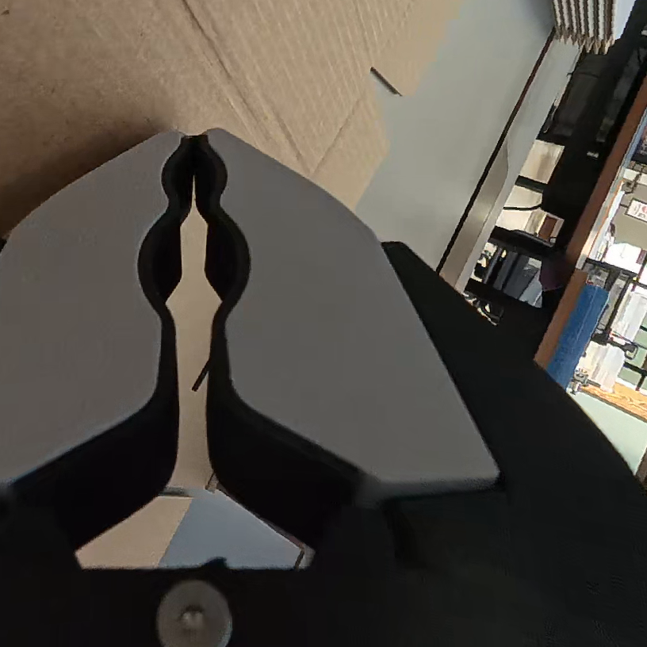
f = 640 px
Prompt: Tell me the distance from the viewpoint to pixel 636,87. Roughly is fine. Say it as you would aloud.
Response: One hundred eighty-eight centimetres

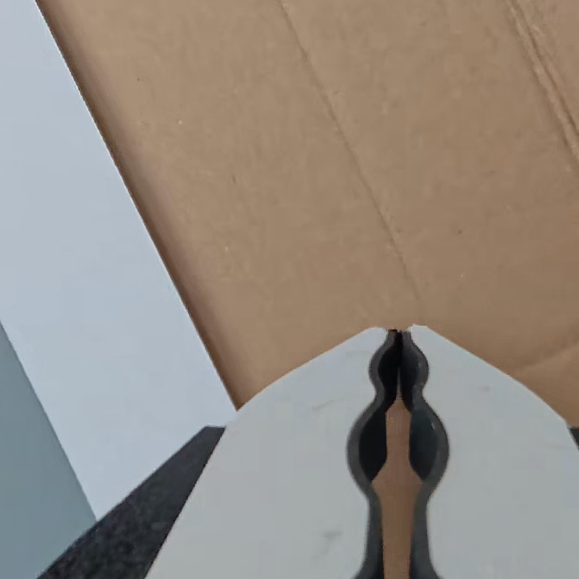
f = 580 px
Prompt: Tell me the distance from the viewpoint to pixel 549,147. Roughly is fine. Say it as you would aloud.
Response: Fourteen centimetres

